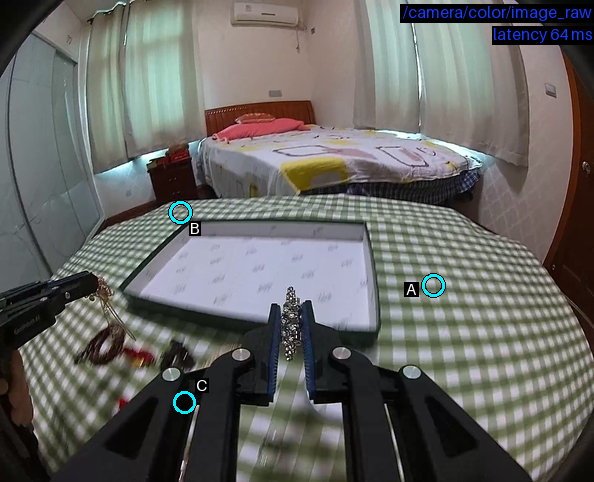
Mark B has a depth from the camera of 549 millimetres.
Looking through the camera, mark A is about 264 millimetres away.
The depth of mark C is 55 millimetres.
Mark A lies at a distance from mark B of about 584 millimetres.
